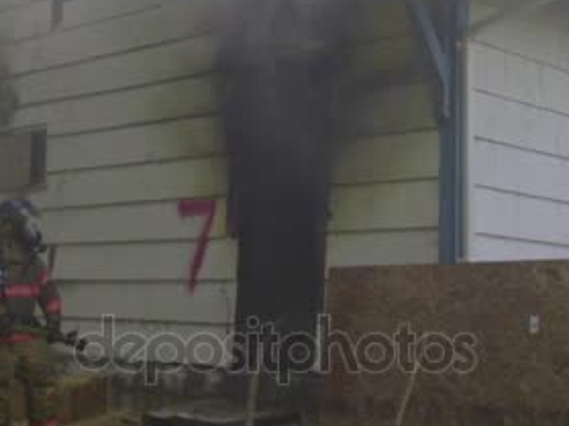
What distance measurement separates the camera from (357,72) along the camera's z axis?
6.97 m

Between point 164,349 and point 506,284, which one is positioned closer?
point 506,284

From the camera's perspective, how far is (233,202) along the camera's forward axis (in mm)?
7478

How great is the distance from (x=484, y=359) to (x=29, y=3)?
632 centimetres

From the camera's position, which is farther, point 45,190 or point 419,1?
point 45,190

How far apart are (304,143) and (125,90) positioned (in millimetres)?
2266

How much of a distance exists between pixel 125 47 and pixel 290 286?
296 cm

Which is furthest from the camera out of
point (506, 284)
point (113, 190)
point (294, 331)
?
point (113, 190)

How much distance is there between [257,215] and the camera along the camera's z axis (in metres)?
7.28

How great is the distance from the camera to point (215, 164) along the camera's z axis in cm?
772

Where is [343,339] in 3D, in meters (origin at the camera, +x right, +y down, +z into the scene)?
(0.40, 0.86, 6.39)

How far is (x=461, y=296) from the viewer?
6.01 meters

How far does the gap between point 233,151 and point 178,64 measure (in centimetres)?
108

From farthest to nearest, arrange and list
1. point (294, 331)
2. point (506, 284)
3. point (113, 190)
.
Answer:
point (113, 190) → point (294, 331) → point (506, 284)

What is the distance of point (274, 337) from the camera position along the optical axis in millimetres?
7084

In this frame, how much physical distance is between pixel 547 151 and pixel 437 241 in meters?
1.54

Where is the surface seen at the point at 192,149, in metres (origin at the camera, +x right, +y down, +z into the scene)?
(-0.77, -0.53, 7.91)

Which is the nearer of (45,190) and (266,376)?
(266,376)

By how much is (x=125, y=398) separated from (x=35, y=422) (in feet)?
4.75

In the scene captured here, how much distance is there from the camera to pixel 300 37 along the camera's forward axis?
7.00 meters

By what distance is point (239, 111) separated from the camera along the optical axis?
740 cm

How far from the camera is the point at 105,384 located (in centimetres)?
818

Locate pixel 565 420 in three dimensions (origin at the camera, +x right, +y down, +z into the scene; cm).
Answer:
(165, 122, 552)
